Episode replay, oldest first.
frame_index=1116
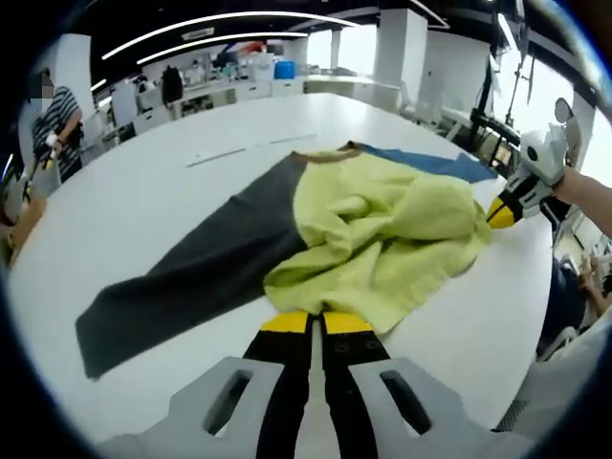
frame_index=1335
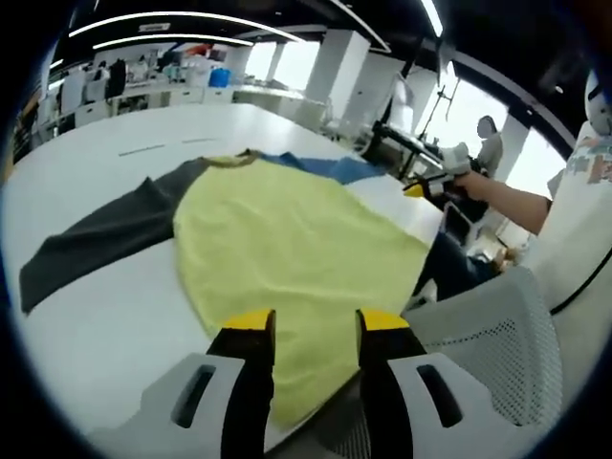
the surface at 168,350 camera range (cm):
11.7
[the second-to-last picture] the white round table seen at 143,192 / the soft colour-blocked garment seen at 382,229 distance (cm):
38.3
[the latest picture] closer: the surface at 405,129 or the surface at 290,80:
surface at 405,129
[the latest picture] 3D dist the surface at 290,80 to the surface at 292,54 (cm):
84.0
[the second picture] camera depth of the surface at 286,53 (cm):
390.4
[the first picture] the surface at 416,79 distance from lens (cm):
286.4
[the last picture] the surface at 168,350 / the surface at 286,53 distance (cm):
605.4
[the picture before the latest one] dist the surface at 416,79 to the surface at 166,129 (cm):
429.8
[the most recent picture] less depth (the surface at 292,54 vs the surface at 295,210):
surface at 295,210
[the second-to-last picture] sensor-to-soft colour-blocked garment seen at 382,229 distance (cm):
18.9
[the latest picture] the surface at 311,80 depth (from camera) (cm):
356.9
